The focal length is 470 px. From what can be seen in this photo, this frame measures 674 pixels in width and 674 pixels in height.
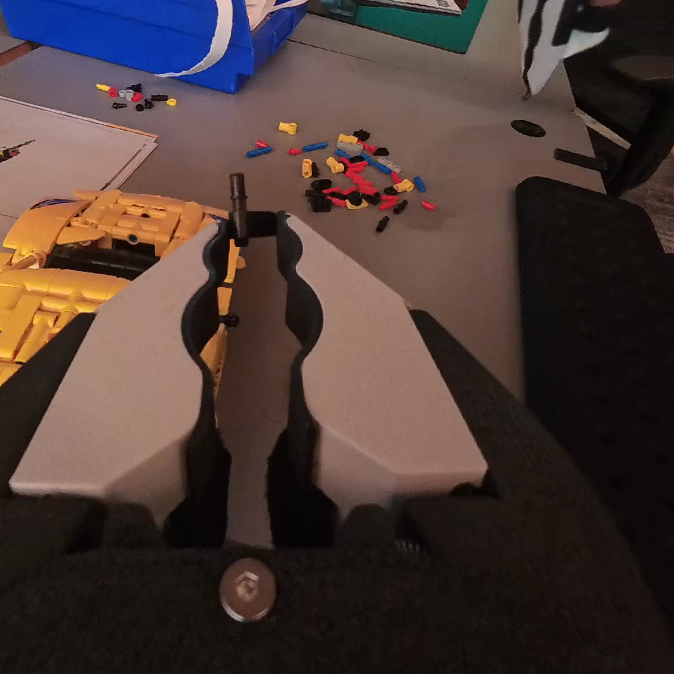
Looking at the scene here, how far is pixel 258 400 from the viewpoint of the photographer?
24.3cm

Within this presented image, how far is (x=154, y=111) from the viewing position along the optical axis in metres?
0.38

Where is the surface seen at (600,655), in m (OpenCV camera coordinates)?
(0.026, 0.032, 0.059)

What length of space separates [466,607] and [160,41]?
1.608ft

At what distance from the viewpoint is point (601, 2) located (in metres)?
0.40

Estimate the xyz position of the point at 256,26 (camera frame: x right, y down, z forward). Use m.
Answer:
(-0.084, -0.322, 0.432)

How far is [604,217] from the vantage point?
1.269 feet

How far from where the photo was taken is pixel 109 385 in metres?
0.07

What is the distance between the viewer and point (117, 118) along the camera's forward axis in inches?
14.23

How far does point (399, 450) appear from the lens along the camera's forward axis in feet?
0.24

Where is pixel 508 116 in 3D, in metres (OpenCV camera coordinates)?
(0.179, -0.242, 0.510)

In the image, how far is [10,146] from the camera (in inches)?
12.12

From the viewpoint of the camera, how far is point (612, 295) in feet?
1.08
